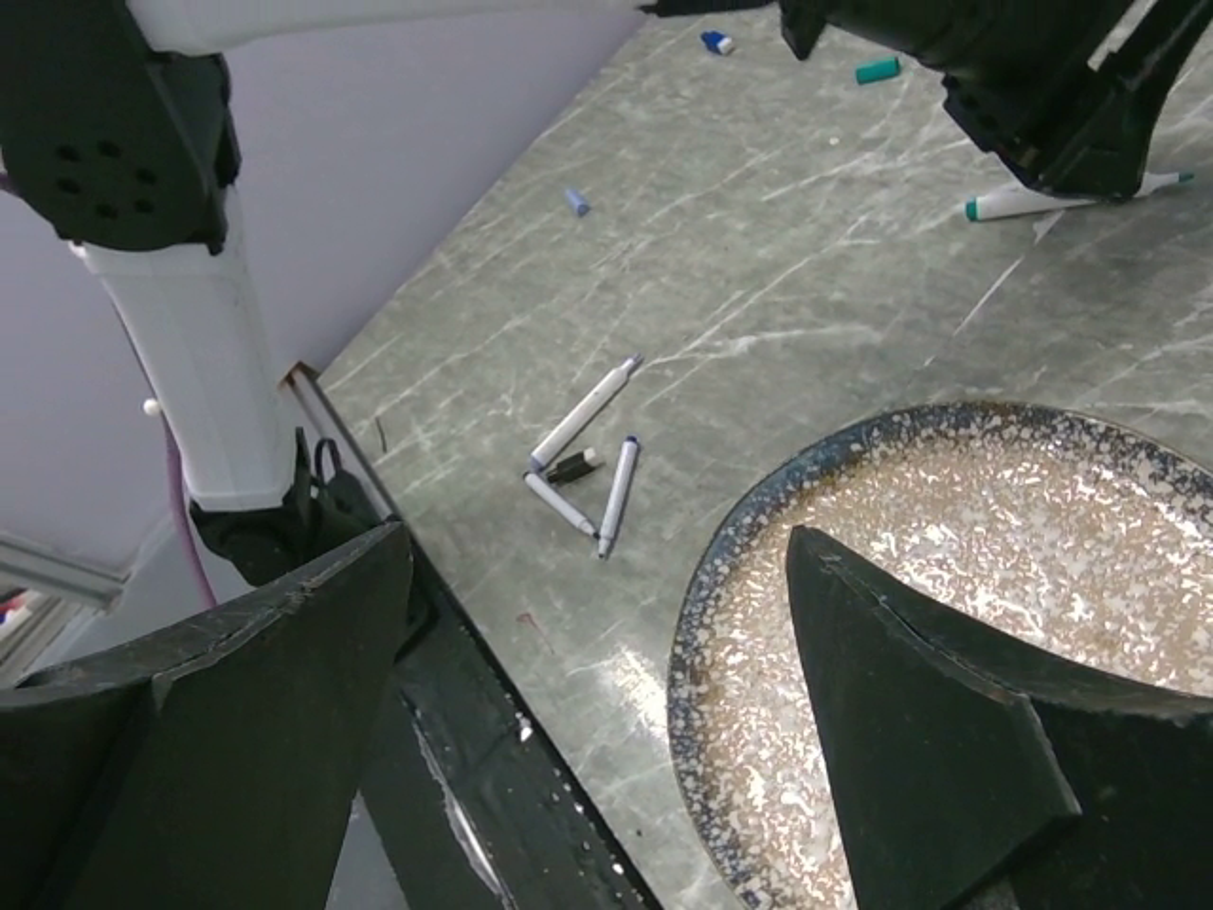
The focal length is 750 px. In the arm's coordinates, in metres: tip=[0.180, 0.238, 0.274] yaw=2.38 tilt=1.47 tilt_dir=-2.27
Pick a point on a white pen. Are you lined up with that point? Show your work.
White pen: at (588, 408)
Spot straight below the gripper: (900, 765)
Offset right in the image ≈ -0.171 m
Offset up in the image ≈ 0.255 m
Image right, in the arm's axes = (cos(yaw), sin(yaw)) = (cos(2.38), sin(2.38)) = (-0.724, 0.690)
Image up, in the arm's axes = (-sin(yaw), cos(yaw)) = (-0.690, -0.724)
Move = offset right × image right + offset up × image up = -0.171 × (-0.724, 0.690) + 0.255 × (-0.690, -0.724) = (-0.052, -0.303) m
Target = tip + move = (0.180, 0.238) + (-0.052, -0.303) = (0.128, -0.065) m
Length of the move = √((-0.052)² + (-0.303)²) = 0.307 m
Lined up (within 0.02 m)? 0.307 ≥ 0.02, so no
